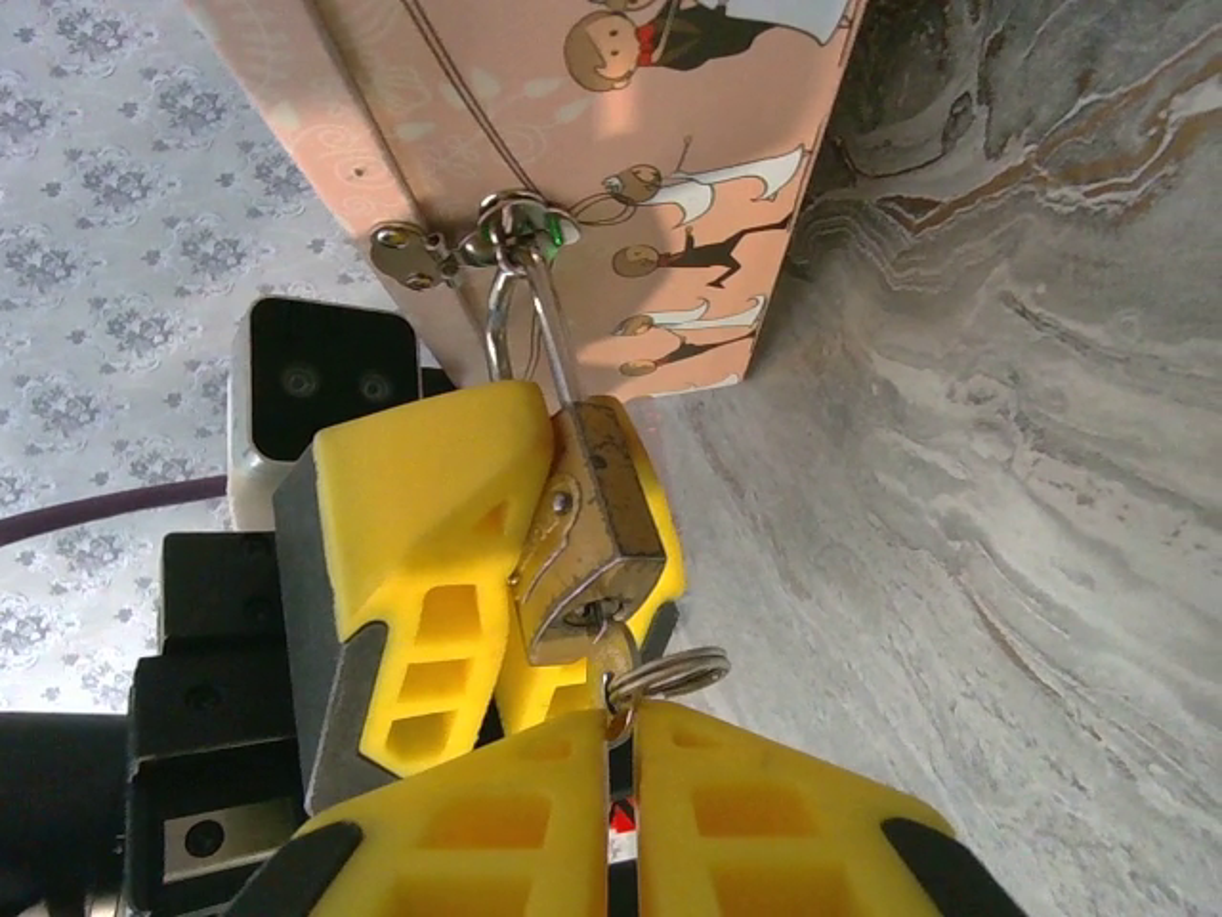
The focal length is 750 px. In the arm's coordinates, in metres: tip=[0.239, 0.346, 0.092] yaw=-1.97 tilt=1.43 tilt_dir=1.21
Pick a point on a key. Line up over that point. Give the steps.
Key: at (621, 711)
Spot straight below the gripper: (1142, 669)
Gap right in the picture ≈ -0.001 m
Gap up in the picture ≈ 0.004 m
Picture right, in the arm's axes = (cos(yaw), sin(yaw)) = (cos(-1.97), sin(-1.97)) = (-0.389, -0.921)
Picture up, in the arm's axes = (-sin(yaw), cos(yaw)) = (0.921, -0.389)
Move = gap right · picture right + gap up · picture up = -0.001 · (-0.389, -0.921) + 0.004 · (0.921, -0.389) = (0.004, -0.001) m
Goal = tip + move = (0.239, 0.346) + (0.004, -0.001) = (0.243, 0.345) m
Distance to move = √(0.004² + (-0.001)²) = 0.004 m
Lined up already (within 0.02 m)? 0.004 < 0.02, so yes
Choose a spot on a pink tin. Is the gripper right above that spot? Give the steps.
Pink tin: at (575, 115)
Spot straight below the gripper: (1142, 669)
Gap right in the picture ≈ -0.054 m
Gap up in the picture ≈ 0.069 m
Picture right, in the arm's axes = (cos(yaw), sin(yaw)) = (cos(-1.97), sin(-1.97)) = (-0.389, -0.921)
Picture up, in the arm's axes = (-sin(yaw), cos(yaw)) = (0.921, -0.389)
Move = gap right · picture right + gap up · picture up = -0.054 · (-0.389, -0.921) + 0.069 · (0.921, -0.389) = (0.085, 0.023) m
Goal = tip + move = (0.239, 0.346) + (0.085, 0.023) = (0.324, 0.369) m
Distance to move = √(0.085² + 0.023²) = 0.088 m
Lined up (within 0.02 m)? 0.088 ≥ 0.02, so no
